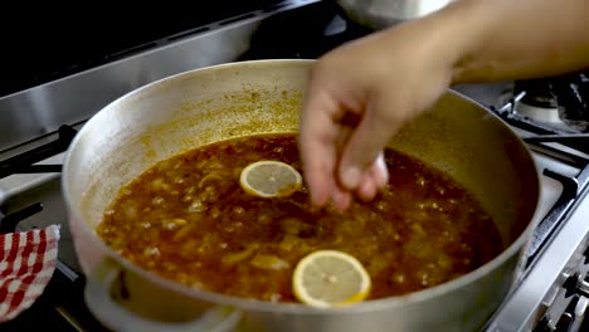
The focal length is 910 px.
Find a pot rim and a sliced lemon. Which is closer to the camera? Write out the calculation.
Pot rim: at (273, 304), depth ≈ 60.2 cm
Sliced lemon: at (330, 279), depth ≈ 73.8 cm
Compare the depths: 60.2 < 73.8
Closer: pot rim
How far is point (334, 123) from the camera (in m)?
0.701
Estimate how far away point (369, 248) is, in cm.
80.8
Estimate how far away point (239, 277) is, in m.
0.763
